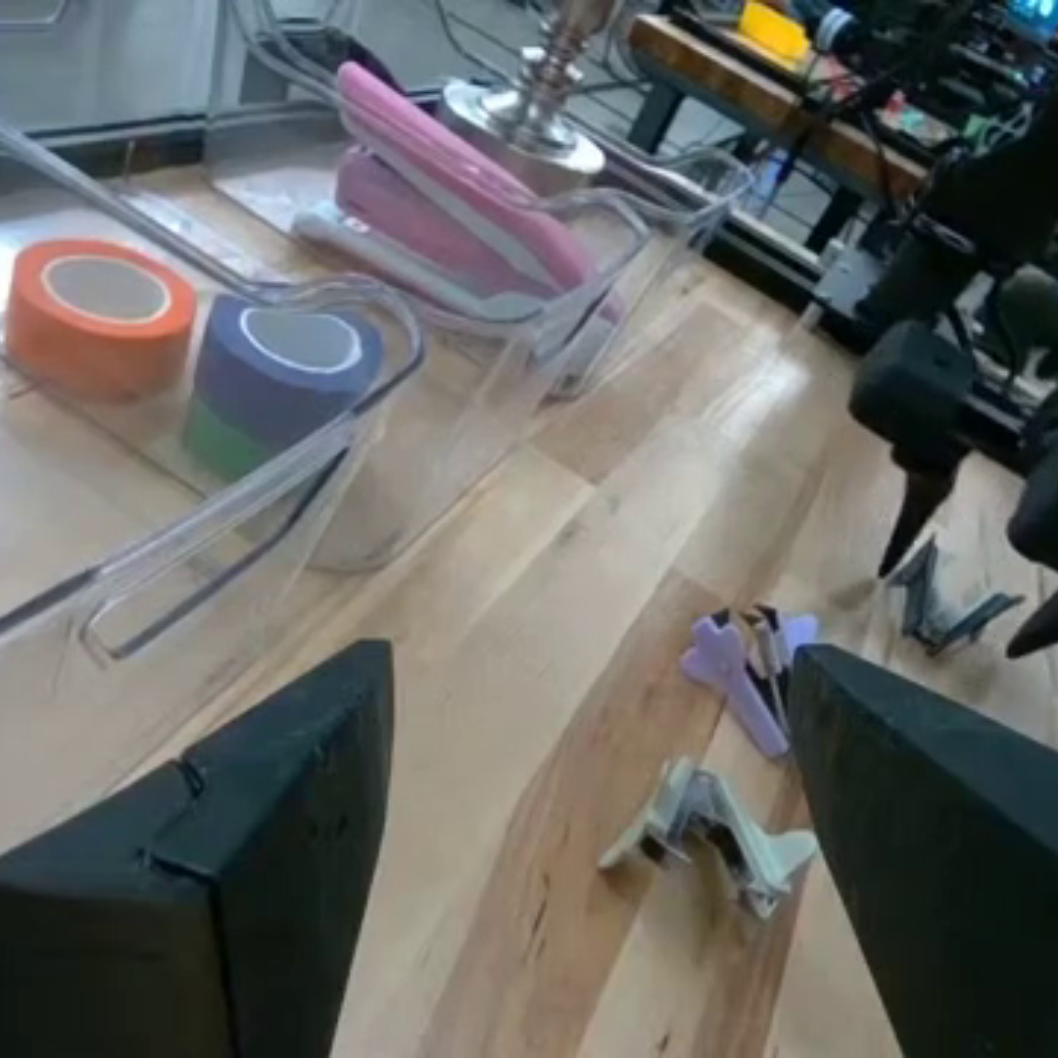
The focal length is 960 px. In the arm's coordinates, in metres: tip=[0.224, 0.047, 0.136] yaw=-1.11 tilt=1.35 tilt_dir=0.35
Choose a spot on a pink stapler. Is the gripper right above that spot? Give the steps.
Pink stapler: at (433, 216)
Spot straight below the gripper: below the image
Error right in the image: about -0.022 m
Error up in the image: about 0.381 m
Image right, in the arm's axes = (cos(yaw), sin(yaw)) = (cos(-1.11), sin(-1.11)) = (0.445, -0.896)
Image up, in the arm's axes = (-sin(yaw), cos(yaw)) = (0.896, 0.445)
Move = error right * image right + error up * image up = -0.022 * (0.445, -0.896) + 0.381 * (0.896, 0.445) = (0.332, 0.189) m
New position = tip + move = (0.224, 0.047) + (0.332, 0.189) = (0.556, 0.236) m
Length of the move = sqrt(0.332^2 + 0.189^2) = 0.382 m
Lined up (within 0.02 m)? 0.382 >= 0.02, so no
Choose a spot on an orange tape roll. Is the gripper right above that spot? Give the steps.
Orange tape roll: at (101, 307)
Spot straight below the gripper: below the image
Error right in the image: about -0.121 m
Error up in the image: about 0.232 m
Image right, in the arm's axes = (cos(yaw), sin(yaw)) = (cos(-1.11), sin(-1.11)) = (0.445, -0.896)
Image up, in the arm's axes = (-sin(yaw), cos(yaw)) = (0.896, 0.445)
Move = error right * image right + error up * image up = -0.121 * (0.445, -0.896) + 0.232 * (0.896, 0.445) = (0.154, 0.212) m
New position = tip + move = (0.224, 0.047) + (0.154, 0.212) = (0.378, 0.259) m
Length of the move = sqrt(0.154^2 + 0.212^2) = 0.262 m
Lined up (within 0.02 m)? 0.262 >= 0.02, so no
